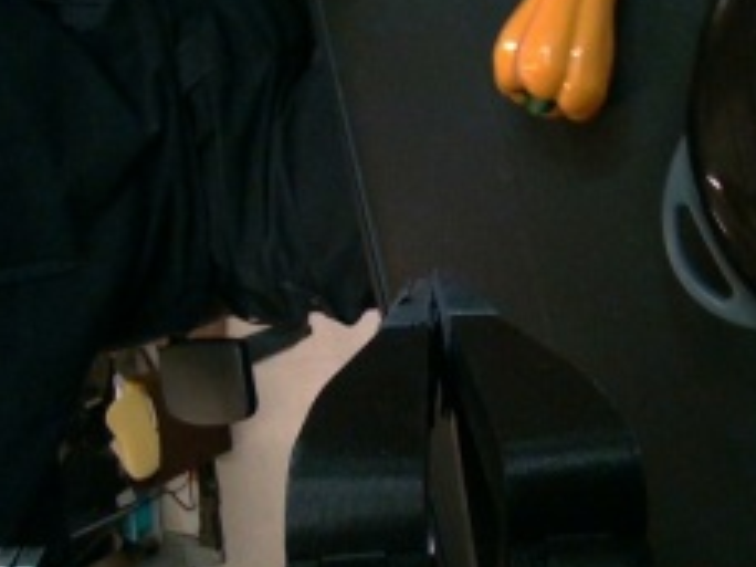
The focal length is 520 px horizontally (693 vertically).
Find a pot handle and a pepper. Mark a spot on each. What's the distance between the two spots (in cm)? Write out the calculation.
Pot handle: pixel (737, 306), depth ≈ 17.3 cm
Pepper: pixel (555, 54), depth ≈ 21.3 cm
Offset in the image plane ≈ 8.9 cm
Depth offset = 21.3 − 17.3 = 4.0 cm
Distance = √(offset in the image plane² + depth offset²) = √(8.9² + 4.0²) = 9.8 cm
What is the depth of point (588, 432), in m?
0.075
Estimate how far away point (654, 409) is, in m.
0.241
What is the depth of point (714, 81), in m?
0.156
